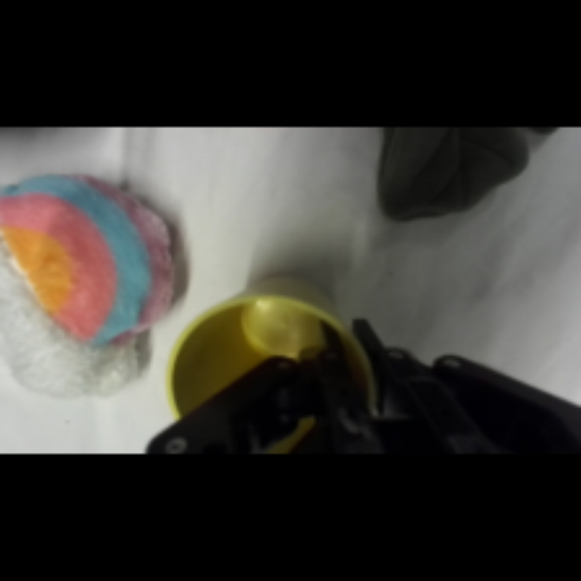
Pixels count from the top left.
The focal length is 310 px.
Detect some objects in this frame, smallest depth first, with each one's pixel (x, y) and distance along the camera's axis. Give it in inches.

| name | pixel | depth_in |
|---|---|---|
| dark gray cloth | [424, 169] | 5.4 |
| rainbow plush toy | [86, 268] | 5.7 |

